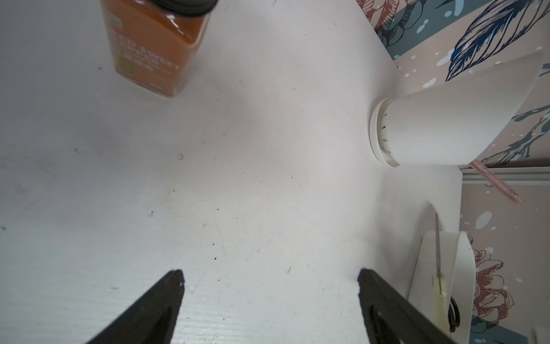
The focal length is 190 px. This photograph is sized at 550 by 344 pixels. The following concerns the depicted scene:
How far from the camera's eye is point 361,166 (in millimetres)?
321

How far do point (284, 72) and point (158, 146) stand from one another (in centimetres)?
16.3

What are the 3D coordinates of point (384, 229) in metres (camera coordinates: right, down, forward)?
(0.208, 0.105, 0.355)

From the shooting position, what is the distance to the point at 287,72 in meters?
0.238

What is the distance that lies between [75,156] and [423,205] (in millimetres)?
611

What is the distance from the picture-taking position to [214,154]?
0.599 feet

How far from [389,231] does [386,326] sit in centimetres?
34.1

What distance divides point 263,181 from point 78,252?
0.496ft

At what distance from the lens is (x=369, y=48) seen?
1.159 feet

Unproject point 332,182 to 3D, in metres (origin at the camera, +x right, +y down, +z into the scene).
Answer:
(0.086, 0.018, 0.276)

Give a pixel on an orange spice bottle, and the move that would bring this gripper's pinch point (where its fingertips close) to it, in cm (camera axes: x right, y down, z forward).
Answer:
(155, 51), offset (-6.4, -11.0, 1.0)

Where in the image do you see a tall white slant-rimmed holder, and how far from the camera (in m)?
(440,125), 0.262 m

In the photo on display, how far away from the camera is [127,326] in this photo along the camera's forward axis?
0.061m

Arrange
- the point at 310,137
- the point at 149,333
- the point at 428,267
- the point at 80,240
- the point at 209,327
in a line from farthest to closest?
1. the point at 428,267
2. the point at 310,137
3. the point at 209,327
4. the point at 80,240
5. the point at 149,333

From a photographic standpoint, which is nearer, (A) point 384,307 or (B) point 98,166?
(A) point 384,307

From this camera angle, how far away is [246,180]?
201 mm

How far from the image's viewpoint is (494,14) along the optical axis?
0.341m

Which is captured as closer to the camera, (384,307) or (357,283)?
(384,307)

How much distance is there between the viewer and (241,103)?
7.91 inches
